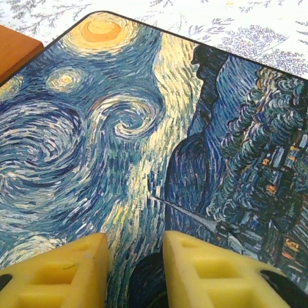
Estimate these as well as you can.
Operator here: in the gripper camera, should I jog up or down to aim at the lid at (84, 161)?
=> The gripper should go up.
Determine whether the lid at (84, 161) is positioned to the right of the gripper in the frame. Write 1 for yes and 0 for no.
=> 0
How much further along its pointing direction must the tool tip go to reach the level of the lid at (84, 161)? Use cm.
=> That'd be 3.1 cm.
